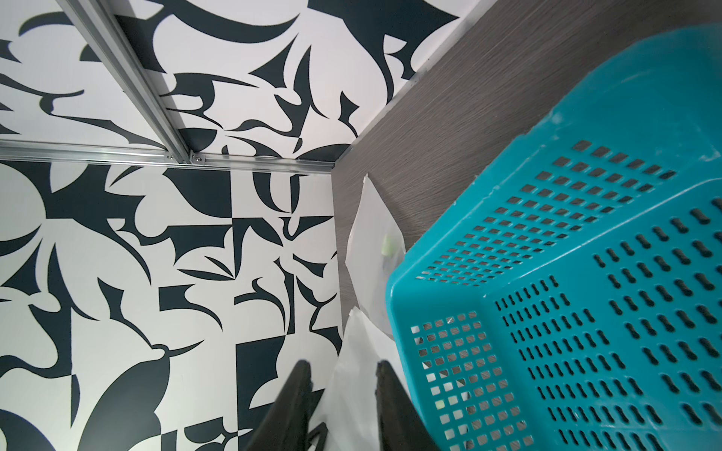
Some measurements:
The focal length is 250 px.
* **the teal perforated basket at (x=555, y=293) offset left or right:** right by 178 millimetres
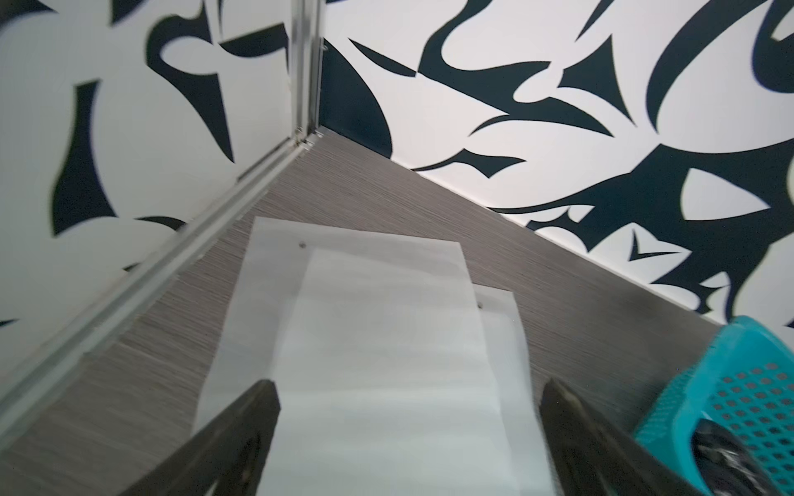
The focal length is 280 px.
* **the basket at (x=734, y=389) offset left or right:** right by 371 millimetres
